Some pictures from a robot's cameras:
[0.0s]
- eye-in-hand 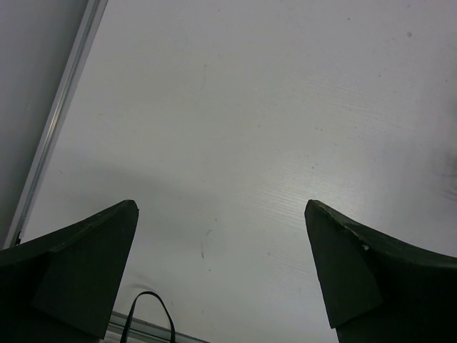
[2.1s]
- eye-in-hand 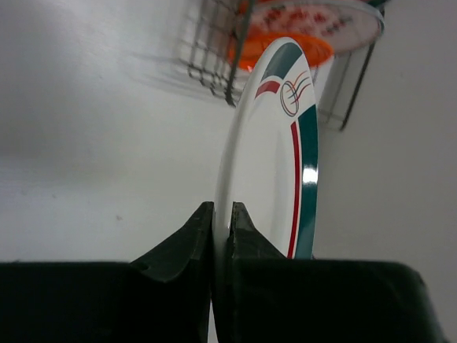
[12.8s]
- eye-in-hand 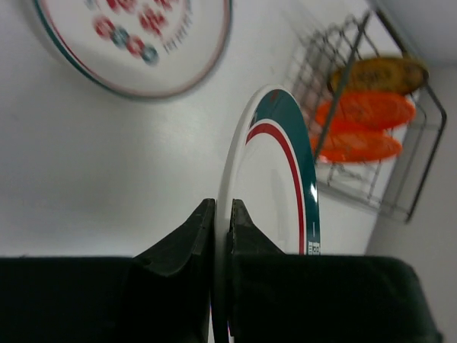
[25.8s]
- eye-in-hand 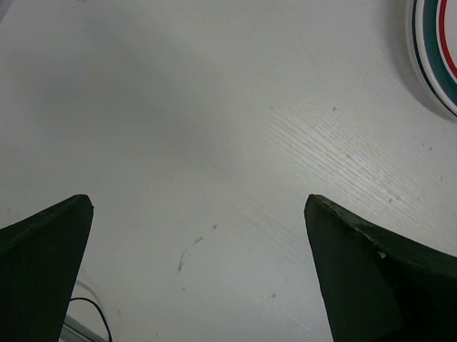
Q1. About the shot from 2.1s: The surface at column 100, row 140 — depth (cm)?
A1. 36.0

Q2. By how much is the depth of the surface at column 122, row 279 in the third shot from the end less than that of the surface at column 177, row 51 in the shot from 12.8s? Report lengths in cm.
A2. 29.2

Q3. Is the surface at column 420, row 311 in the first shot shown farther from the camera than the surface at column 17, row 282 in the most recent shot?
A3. no

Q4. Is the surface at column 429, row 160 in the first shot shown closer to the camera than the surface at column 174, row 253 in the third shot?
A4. no

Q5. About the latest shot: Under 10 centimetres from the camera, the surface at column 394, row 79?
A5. no

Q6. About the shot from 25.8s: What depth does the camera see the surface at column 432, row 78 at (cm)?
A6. 28.1

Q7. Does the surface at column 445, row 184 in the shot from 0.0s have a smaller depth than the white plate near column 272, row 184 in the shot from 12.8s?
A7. no

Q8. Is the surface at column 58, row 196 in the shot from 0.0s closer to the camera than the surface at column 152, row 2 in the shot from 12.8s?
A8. no

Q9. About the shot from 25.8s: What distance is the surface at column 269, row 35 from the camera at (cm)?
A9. 30.1

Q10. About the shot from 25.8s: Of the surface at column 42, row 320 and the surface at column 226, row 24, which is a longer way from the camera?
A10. surface at column 226, row 24

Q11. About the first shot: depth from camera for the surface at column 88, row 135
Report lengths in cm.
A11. 41.4

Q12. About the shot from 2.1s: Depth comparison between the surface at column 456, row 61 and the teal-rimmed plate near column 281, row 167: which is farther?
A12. surface at column 456, row 61

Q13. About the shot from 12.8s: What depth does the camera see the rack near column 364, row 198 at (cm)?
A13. 71.6

